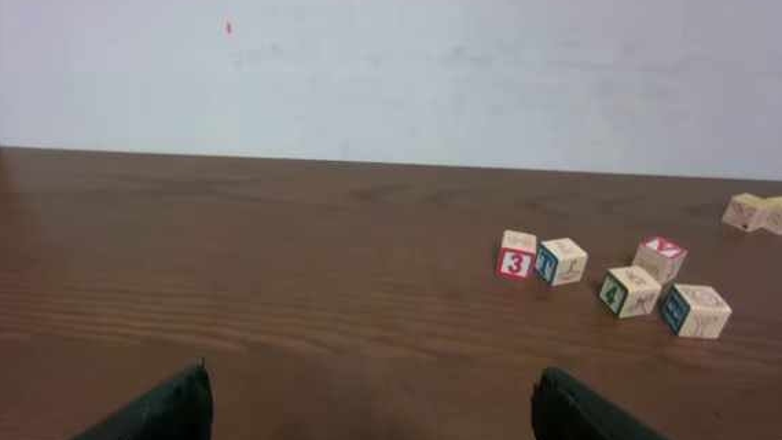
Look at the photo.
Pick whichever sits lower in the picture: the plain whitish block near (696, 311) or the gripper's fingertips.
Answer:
The gripper's fingertips are lower in the picture.
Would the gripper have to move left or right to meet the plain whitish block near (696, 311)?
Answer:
To center on the plain whitish block near (696, 311), the arm must translate right.
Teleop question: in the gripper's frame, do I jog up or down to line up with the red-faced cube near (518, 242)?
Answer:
In the end effector's frame, the vertical direction toward the red-faced cube near (518, 242) is down.
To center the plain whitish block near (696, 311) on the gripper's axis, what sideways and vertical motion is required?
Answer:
The alignment correction needed for the plain whitish block near (696, 311) in gripper coordinates is 236 millimeters to the right and 122 millimeters down.
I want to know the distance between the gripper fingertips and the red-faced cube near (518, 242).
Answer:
From the end effector fingertips to the red-faced cube near (518, 242) it is 321 millimeters.
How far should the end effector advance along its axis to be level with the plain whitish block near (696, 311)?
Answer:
Measured along the approach axis, the fingertips are short of the plain whitish block near (696, 311) by 195 millimeters.
